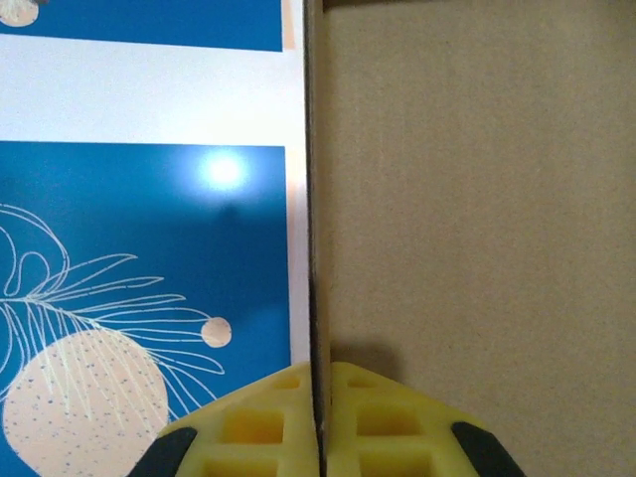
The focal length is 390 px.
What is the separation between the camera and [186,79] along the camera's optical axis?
47.8 cm

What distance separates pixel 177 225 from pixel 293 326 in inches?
7.31

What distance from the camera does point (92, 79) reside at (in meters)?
0.458

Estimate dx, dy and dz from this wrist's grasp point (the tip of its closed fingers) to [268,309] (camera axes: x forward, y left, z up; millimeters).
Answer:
(383, 62, -52)

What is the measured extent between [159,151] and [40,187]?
0.448 feet

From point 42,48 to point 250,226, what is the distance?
1.038ft

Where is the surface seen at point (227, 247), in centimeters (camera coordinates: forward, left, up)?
(47.3, 11.1, -1.2)

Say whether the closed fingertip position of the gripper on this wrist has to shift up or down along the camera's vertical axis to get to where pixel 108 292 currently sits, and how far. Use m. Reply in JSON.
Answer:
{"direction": "down", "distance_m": 0.028}

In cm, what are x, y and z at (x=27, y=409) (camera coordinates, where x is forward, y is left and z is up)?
(42.3, 31.8, -18.8)

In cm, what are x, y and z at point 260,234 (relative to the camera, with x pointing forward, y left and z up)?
(48.1, 7.1, 0.5)

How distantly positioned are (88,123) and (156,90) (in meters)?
0.087

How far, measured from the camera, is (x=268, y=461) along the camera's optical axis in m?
0.063

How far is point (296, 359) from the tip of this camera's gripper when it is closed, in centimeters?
40.3

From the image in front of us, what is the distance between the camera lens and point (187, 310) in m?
0.460

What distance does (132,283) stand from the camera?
1.479 ft

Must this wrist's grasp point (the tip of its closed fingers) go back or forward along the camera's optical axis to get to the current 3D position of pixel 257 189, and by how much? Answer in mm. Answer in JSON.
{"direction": "forward", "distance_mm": 391}

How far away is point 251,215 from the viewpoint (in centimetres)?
48.1

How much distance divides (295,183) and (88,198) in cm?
24.2

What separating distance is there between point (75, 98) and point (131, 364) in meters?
0.315

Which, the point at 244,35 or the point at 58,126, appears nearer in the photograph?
the point at 58,126

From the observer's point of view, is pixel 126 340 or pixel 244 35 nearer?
pixel 126 340

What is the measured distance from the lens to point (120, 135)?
1.506 ft

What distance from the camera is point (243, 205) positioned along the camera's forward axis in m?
0.480

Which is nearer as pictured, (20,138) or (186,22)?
(20,138)

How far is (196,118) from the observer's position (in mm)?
477
